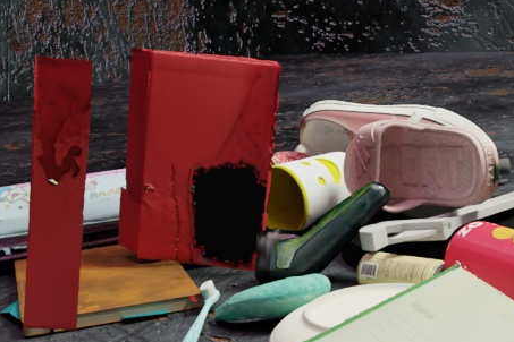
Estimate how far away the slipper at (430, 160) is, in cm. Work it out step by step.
Opposite edges: (343, 166), (496, 165)
True span parallel to the image plane: about 15.5 cm
Span in pixels = sqrt((496 - 343)^2 + (166 - 165)^2) = 153 px
Focal length: about 1040 px
Distance from the camera = focal length * true span / span in pixels = 1040 * 15.5 / 153 = 105.4 cm
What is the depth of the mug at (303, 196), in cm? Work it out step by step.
Opposite edges: (268, 192), (351, 192)
True span parallel to the image plane: about 9.6 cm
Span in pixels = 351 - 268 = 83 px
Distance from the camera = focal length * true span / span in pixels = 1040 * 9.6 / 83 = 120.3 cm
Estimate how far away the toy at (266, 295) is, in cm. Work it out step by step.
Opposite edges: (215, 315), (331, 286)
True span parallel to the image plane: about 10.4 cm
Span in pixels = sqrt((331 - 215)^2 + (315 - 286)^2) = 120 px
Distance from the camera = focal length * true span / span in pixels = 1040 * 10.4 / 120 = 90.1 cm
